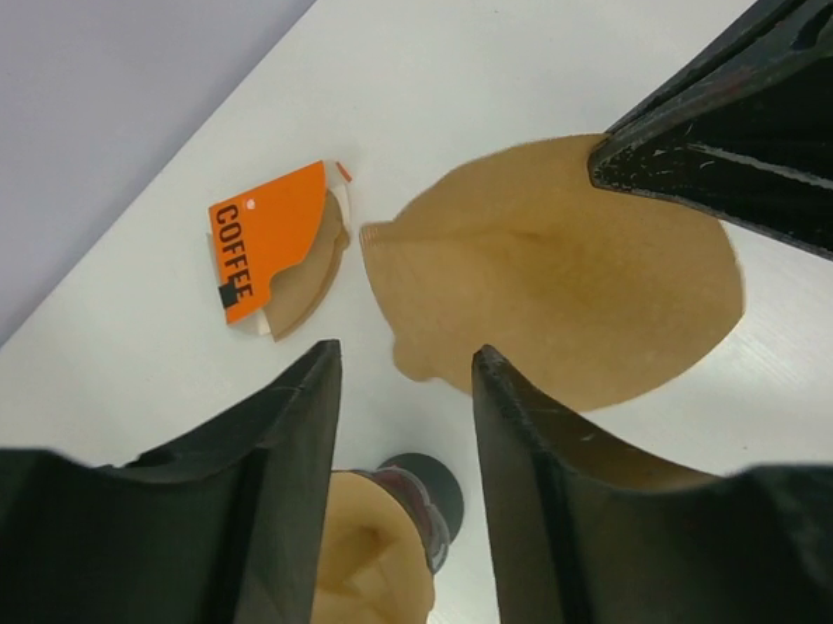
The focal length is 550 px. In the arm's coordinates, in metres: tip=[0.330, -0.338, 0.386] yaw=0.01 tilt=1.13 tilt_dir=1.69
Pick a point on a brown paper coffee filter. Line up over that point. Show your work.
Brown paper coffee filter: pixel (603, 290)
Where the gripper would land: (500, 408)
Error right in the image ≈ 0.057 m
Error up in the image ≈ 0.025 m
Image right, in the arm's axes = (cos(yaw), sin(yaw)) = (cos(0.01), sin(0.01)) = (1.000, 0.010)
Image up, in the arm's axes = (-sin(yaw), cos(yaw)) = (-0.010, 1.000)
Move = error right · image right + error up · image up = 0.057 · (1.000, 0.010) + 0.025 · (-0.010, 1.000) = (0.057, 0.026) m
New position = tip + move = (0.330, -0.338) + (0.057, 0.026) = (0.387, -0.312) m
Distance to move = √(0.057² + 0.026²) = 0.063 m
Lined up before moving (within 0.02 m)? 0.063 ≥ 0.02, so no
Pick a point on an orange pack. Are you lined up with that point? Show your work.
Orange pack: pixel (290, 218)
Where the gripper would land: (500, 408)
Error right in the image ≈ -0.181 m
Error up in the image ≈ 0.173 m
Image right, in the arm's axes = (cos(yaw), sin(yaw)) = (cos(0.01), sin(0.01)) = (1.000, 0.010)
Image up, in the arm's axes = (-sin(yaw), cos(yaw)) = (-0.010, 1.000)
Move = error right · image right + error up · image up = -0.181 · (1.000, 0.010) + 0.173 · (-0.010, 1.000) = (-0.183, 0.171) m
New position = tip + move = (0.330, -0.338) + (-0.183, 0.171) = (0.147, -0.167) m
Distance to move = √((-0.183)² + 0.171²) = 0.250 m
Lined up (within 0.02 m)? 0.250 ≥ 0.02, so no
